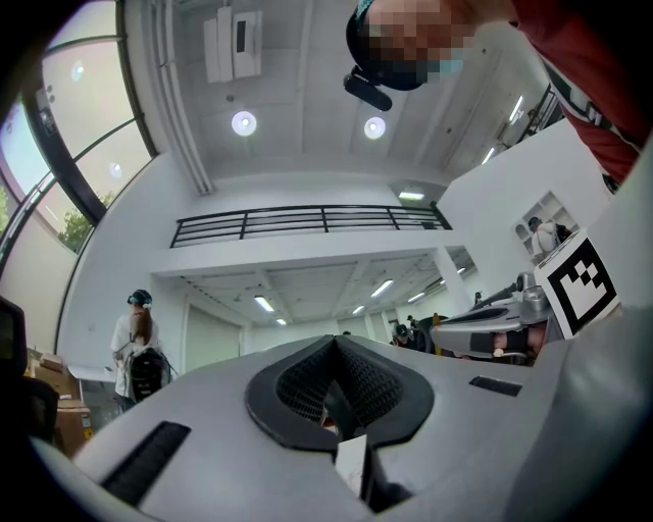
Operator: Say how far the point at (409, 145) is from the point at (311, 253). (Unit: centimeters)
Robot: 527.6 cm
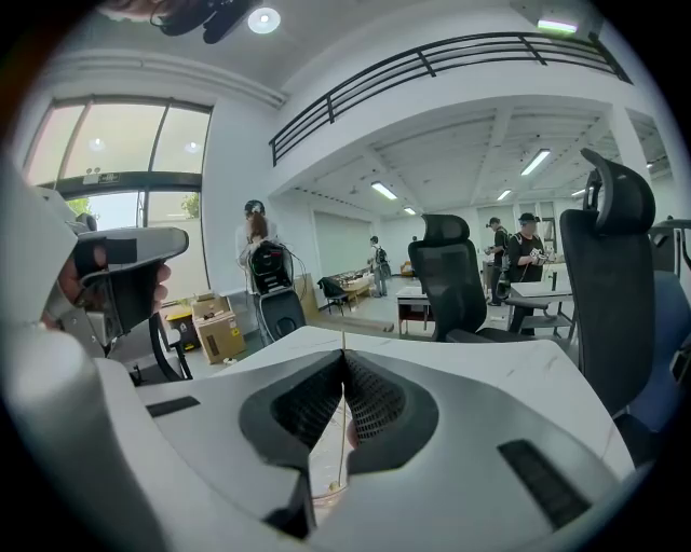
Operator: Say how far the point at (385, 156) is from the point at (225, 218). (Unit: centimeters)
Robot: 281.3 cm
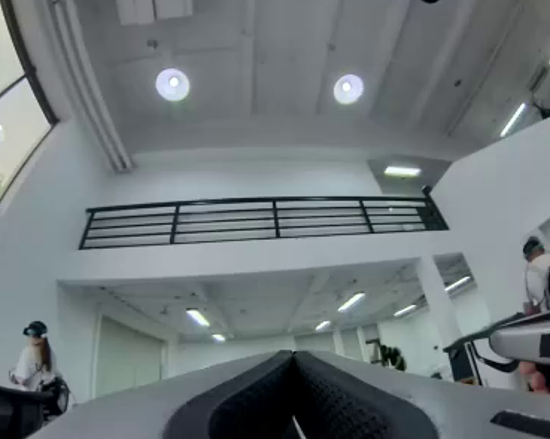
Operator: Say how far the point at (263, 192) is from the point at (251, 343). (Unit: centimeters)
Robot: 531.4 cm
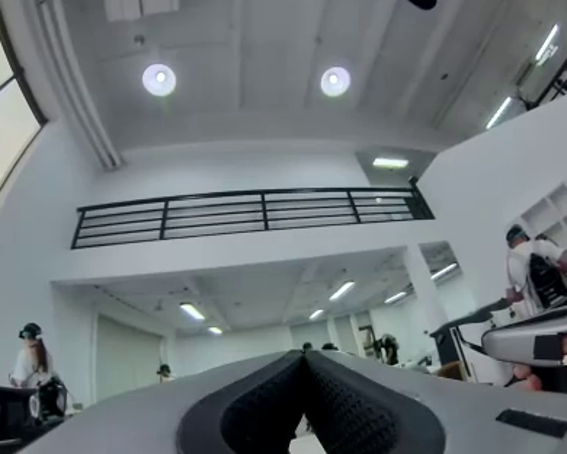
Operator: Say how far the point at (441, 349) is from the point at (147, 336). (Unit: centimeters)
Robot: 630.6 cm
